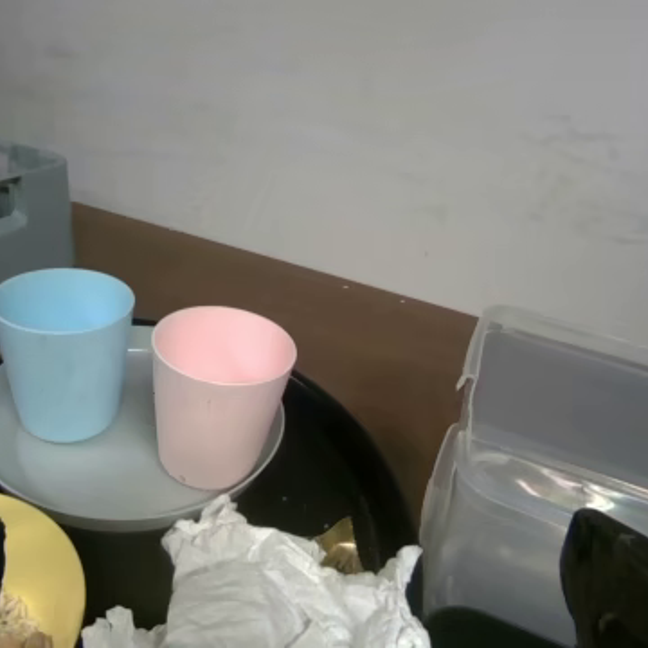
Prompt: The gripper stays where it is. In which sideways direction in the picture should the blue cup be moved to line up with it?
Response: Right

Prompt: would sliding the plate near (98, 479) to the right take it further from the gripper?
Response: No

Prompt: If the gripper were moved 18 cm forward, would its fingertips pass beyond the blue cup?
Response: No

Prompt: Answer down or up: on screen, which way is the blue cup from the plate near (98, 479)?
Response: Up

